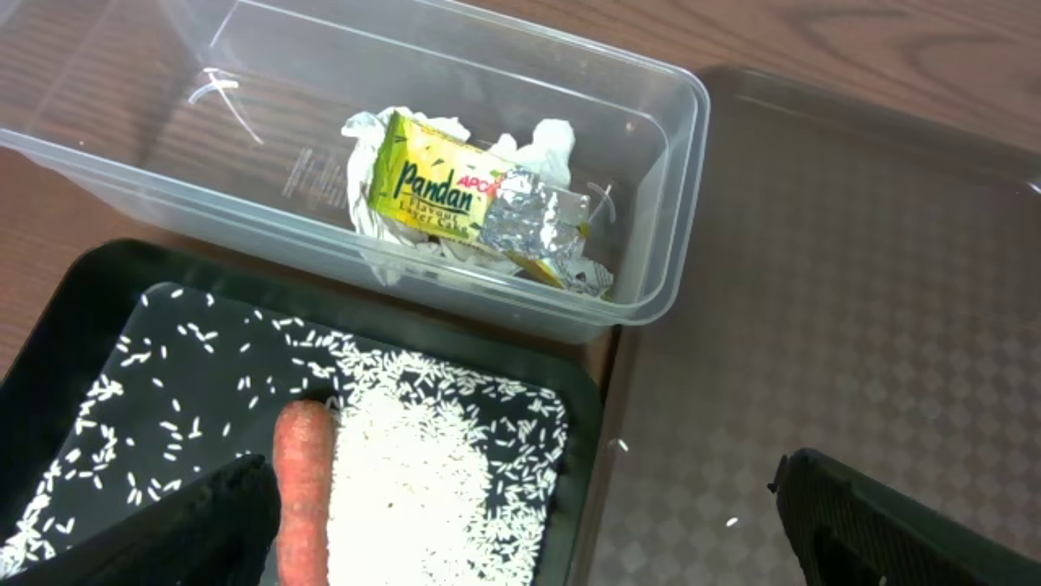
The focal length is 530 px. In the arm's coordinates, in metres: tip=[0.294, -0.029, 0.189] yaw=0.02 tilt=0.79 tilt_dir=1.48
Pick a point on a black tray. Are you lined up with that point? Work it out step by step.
Black tray: at (96, 310)
Spot straight below the gripper: (480, 476)
Offset right in the picture ~ -0.200 m
Offset up in the picture ~ 0.079 m
Picture right, in the arm's axes = (cos(yaw), sin(yaw)) = (cos(0.02), sin(0.02)) = (1.000, 0.020)
Picture up, in the arm's axes = (-sin(yaw), cos(yaw)) = (-0.020, 1.000)
Move = offset right * picture right + offset up * picture up = -0.200 * (1.000, 0.020) + 0.079 * (-0.020, 1.000) = (-0.202, 0.075) m
Target = tip + move = (0.294, -0.029) + (-0.202, 0.075) = (0.092, 0.046) m
Length of the move = sqrt((-0.202)**2 + 0.075**2) = 0.215 m
Lined up (within 0.02 m)? 0.215 >= 0.02, so no
